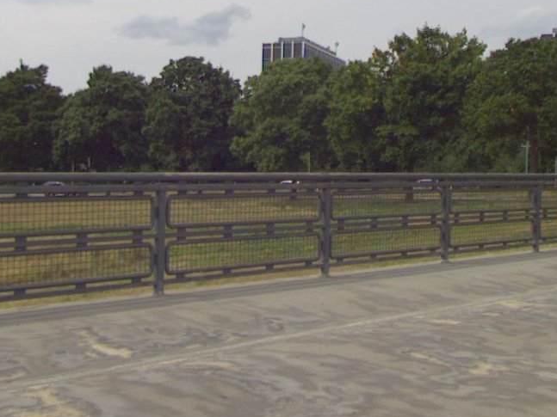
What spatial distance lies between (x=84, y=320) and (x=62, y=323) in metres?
0.86

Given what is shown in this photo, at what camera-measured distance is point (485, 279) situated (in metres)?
9.25

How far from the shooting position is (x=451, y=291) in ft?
27.5

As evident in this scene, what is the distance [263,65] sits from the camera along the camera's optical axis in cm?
7732

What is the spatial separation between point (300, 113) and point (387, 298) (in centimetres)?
6339

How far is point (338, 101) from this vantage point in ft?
217

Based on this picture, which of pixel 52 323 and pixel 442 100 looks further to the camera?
pixel 442 100

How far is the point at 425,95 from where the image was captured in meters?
61.7

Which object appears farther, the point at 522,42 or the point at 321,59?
the point at 321,59

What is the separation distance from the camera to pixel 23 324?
32.4 meters

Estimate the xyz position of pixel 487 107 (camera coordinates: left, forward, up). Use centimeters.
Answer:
(-1336, 5585, 626)

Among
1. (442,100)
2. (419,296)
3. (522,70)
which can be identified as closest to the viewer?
(419,296)

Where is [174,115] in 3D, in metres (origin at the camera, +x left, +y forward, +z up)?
(9.67, 78.55, 8.35)

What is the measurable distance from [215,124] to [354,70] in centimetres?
1839

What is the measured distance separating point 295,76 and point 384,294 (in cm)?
6557

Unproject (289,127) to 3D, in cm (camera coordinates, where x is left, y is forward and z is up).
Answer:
(-90, 7016, 644)

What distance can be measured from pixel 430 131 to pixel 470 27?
972cm

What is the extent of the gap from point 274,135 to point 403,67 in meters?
13.6

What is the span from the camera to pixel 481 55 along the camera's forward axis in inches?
2659

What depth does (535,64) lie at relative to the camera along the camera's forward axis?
55849 mm

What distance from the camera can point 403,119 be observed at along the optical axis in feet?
208

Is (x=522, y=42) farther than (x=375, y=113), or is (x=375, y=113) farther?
(x=375, y=113)

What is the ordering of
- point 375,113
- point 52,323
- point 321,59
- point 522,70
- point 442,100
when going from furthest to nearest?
point 321,59
point 375,113
point 442,100
point 522,70
point 52,323
